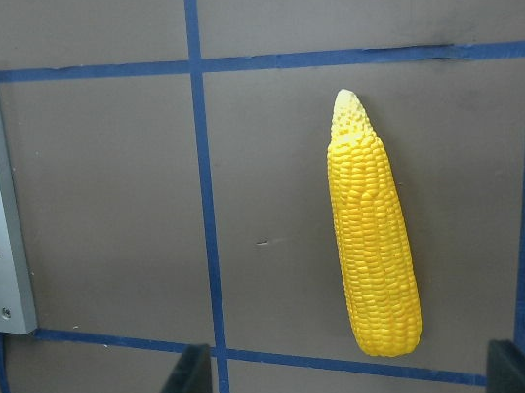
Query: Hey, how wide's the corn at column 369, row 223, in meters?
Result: 0.045
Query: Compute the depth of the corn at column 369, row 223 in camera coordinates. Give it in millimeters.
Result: 290
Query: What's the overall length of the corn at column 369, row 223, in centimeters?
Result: 18.0
